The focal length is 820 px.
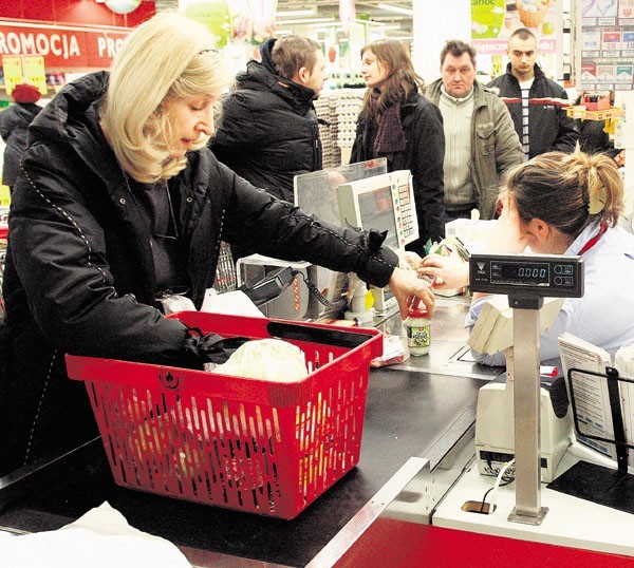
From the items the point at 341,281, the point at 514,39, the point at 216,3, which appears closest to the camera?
the point at 341,281

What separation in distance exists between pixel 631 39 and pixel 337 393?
335 cm

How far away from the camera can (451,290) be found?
11.4ft

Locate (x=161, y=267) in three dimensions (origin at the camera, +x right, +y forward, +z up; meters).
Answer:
(-0.36, 1.88, 0.04)

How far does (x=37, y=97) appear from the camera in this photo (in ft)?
21.6

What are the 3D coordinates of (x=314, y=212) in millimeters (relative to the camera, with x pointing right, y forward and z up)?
(-10, 3174, 275)

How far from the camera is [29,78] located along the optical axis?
815 cm

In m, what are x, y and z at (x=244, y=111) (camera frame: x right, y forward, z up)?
(-0.38, 4.32, 0.91)

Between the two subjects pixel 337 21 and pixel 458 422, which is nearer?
pixel 458 422

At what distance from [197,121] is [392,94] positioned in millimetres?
3118

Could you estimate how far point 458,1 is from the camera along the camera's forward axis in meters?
8.35

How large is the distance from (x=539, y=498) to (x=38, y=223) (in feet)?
3.64

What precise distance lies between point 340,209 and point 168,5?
20.8 metres

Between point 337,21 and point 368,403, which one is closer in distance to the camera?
point 368,403

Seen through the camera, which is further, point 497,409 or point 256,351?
point 497,409

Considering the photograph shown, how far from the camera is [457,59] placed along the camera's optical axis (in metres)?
5.14

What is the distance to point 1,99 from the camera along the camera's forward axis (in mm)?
9727

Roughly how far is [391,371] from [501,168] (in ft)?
9.83

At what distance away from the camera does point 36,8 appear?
10242mm

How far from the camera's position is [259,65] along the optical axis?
446cm

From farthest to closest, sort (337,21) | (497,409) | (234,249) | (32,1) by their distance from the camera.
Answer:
(337,21) > (32,1) > (234,249) > (497,409)

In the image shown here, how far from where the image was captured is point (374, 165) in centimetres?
357

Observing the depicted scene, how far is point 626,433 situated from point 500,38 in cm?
1364
